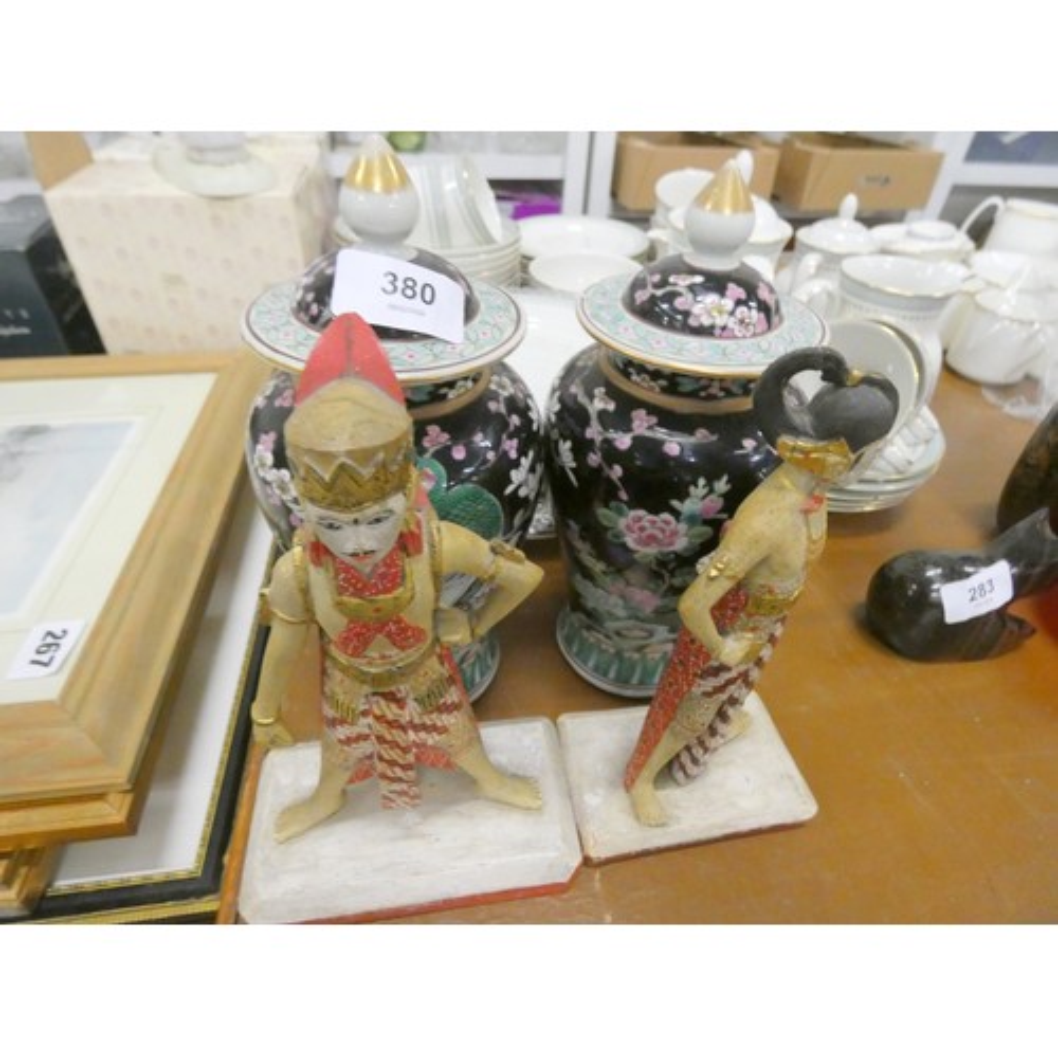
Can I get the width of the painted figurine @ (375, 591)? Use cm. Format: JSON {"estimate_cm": 11.8}
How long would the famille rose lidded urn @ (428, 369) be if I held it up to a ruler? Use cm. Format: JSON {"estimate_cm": 25.8}
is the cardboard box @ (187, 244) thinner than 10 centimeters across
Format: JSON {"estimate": false}
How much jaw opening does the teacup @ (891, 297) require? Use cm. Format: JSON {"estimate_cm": 10.8}
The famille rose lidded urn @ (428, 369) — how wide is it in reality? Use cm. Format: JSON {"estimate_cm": 15.2}
